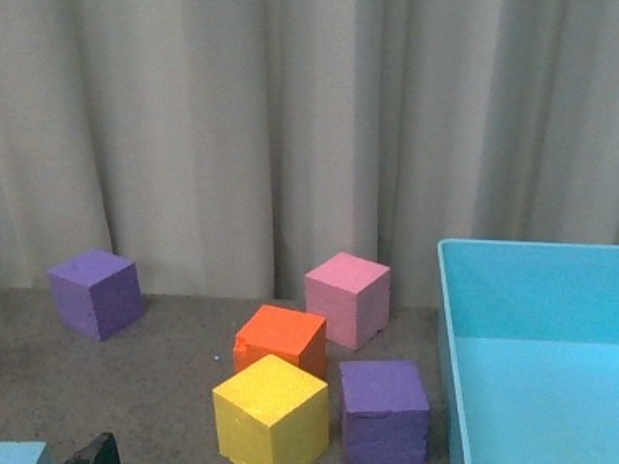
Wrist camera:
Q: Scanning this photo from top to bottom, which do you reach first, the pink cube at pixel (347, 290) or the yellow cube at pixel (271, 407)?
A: The pink cube
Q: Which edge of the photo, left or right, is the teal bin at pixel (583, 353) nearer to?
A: Right
